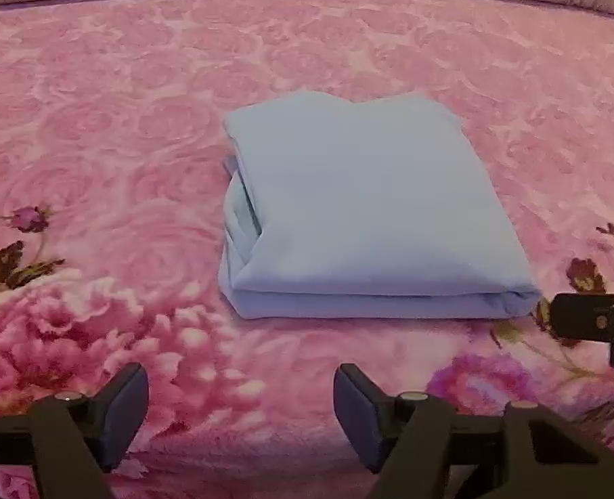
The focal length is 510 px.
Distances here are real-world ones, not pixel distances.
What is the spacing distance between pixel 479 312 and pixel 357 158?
154 mm

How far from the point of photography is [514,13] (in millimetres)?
933

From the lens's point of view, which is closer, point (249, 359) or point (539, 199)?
point (249, 359)

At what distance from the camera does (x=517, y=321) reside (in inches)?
13.64

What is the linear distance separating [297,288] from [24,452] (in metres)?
0.248

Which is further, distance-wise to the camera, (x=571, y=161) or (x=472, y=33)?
(x=472, y=33)

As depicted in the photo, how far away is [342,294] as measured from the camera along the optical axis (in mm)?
332

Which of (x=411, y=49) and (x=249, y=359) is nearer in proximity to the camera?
(x=249, y=359)

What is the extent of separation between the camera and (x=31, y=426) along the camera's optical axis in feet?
0.254

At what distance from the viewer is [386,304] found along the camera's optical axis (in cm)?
33.5

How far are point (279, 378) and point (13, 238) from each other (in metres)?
0.252

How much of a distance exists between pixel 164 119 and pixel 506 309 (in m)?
0.405

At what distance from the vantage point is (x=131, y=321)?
1.052 ft

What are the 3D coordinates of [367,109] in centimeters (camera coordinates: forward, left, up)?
(47.0, -6.0, 13.3)

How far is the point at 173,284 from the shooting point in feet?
1.147

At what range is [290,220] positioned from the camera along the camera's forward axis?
343 millimetres

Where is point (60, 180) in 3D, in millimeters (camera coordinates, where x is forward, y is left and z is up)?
(439, 234, 67)

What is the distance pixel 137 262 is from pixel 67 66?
46.0 centimetres

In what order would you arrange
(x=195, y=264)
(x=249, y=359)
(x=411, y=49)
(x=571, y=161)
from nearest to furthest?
(x=249, y=359)
(x=195, y=264)
(x=571, y=161)
(x=411, y=49)

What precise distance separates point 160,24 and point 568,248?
0.706 m

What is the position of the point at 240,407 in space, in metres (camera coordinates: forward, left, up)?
(0.287, 0.038, -0.094)

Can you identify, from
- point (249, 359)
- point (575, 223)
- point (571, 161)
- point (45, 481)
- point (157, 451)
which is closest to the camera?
point (45, 481)

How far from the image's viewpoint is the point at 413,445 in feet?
0.265
